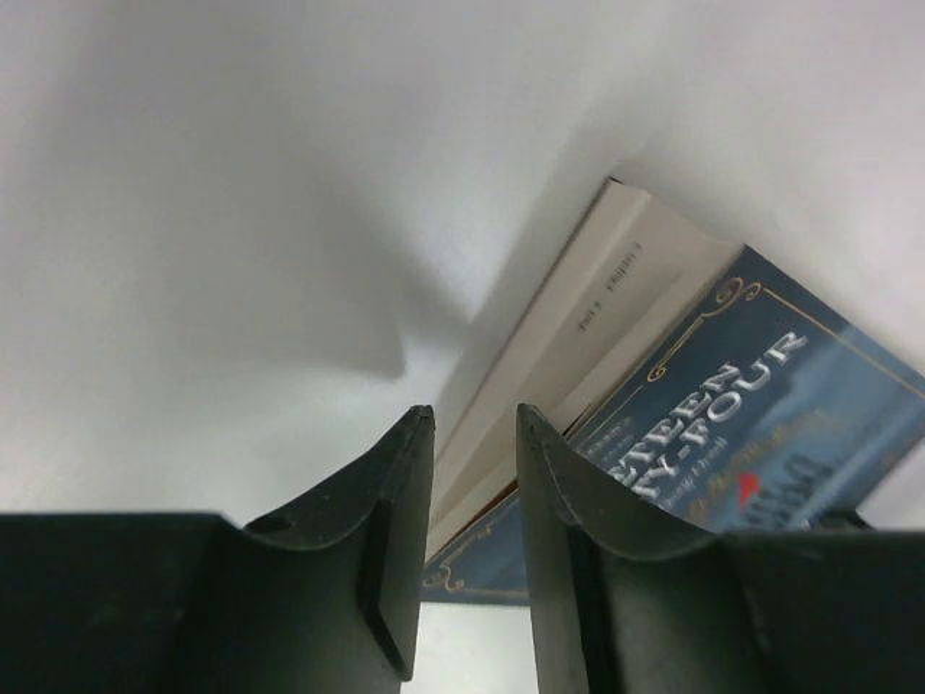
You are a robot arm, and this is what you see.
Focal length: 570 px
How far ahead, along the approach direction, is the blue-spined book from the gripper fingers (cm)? approx. 2.4 cm
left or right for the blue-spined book right
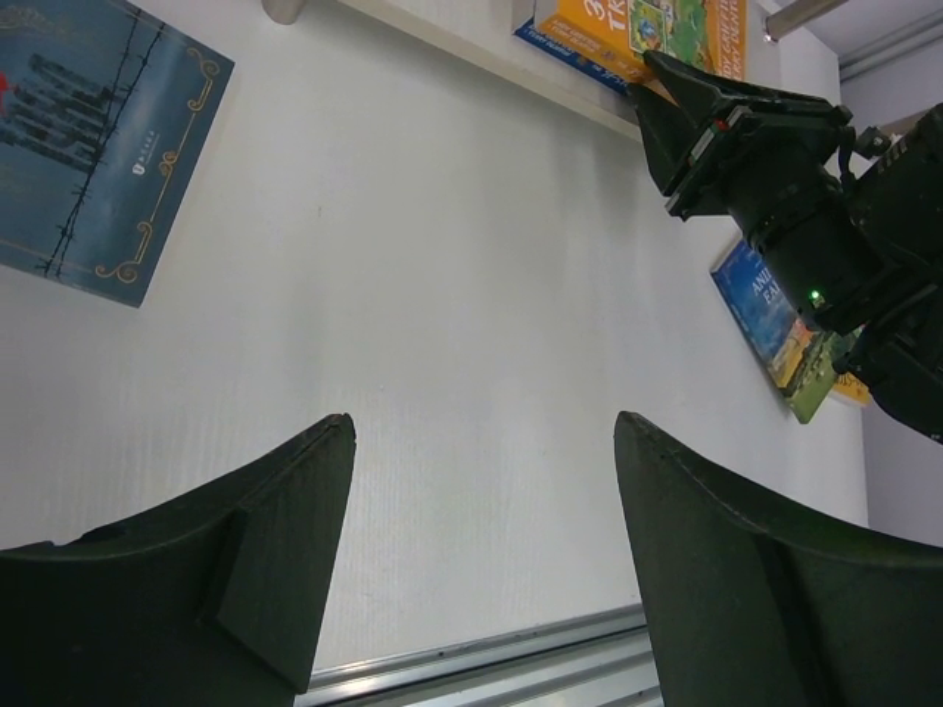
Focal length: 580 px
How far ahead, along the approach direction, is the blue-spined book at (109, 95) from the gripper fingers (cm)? approx. 19.3 cm
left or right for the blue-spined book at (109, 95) left
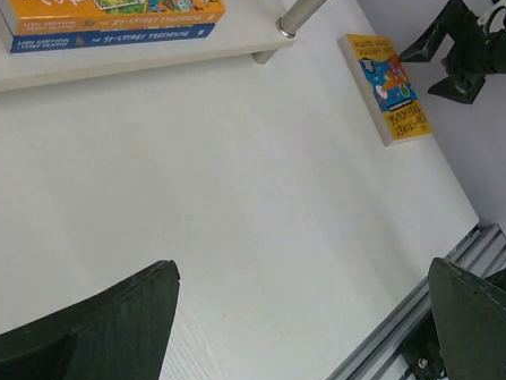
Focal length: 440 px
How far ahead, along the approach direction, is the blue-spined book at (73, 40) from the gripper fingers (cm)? approx. 26.3 cm
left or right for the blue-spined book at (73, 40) left
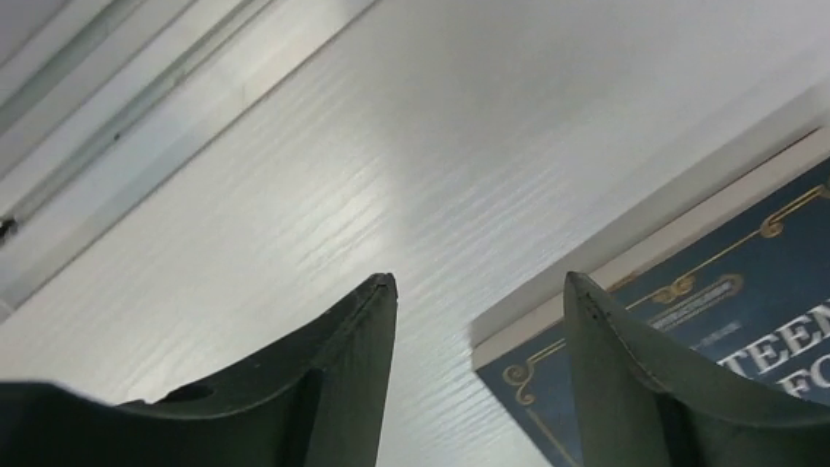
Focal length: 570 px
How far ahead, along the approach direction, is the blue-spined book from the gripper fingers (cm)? approx. 2.0 cm
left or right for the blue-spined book right
